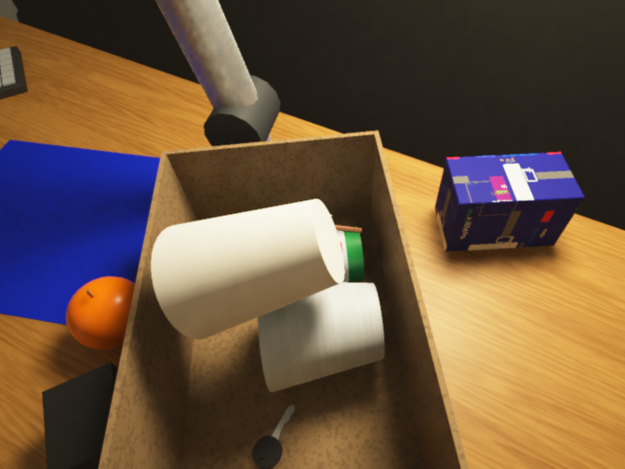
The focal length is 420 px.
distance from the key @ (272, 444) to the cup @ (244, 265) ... 6.7in
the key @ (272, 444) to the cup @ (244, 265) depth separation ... 3.2in
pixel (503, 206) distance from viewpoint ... 15.2in
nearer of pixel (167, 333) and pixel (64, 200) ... pixel (167, 333)
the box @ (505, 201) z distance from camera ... 15.0in
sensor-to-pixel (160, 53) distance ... 44.3in
